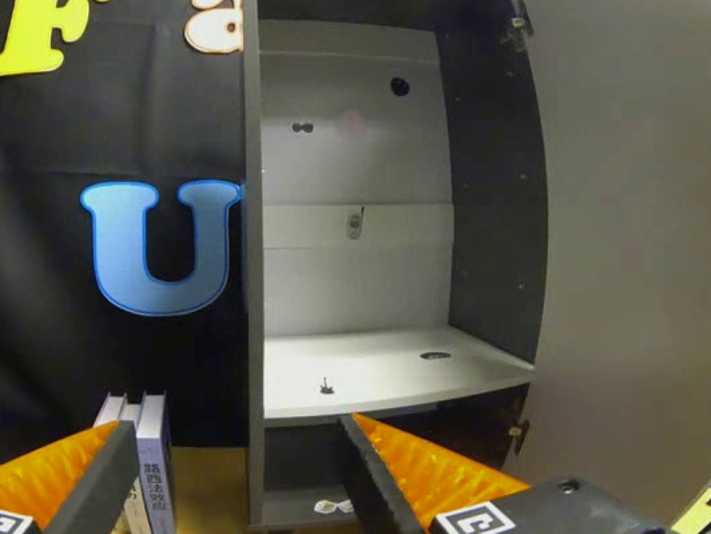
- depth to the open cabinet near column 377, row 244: 719 millimeters.
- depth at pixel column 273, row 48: 633 millimeters.
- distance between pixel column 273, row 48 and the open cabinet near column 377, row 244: 419 millimeters.
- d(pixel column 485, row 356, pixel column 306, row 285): 311 millimeters.
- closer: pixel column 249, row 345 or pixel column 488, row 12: Pixel column 249, row 345.
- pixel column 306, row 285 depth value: 692 millimeters.
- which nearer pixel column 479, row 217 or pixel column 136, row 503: Pixel column 136, row 503.
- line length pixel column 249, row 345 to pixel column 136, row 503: 354 millimeters.
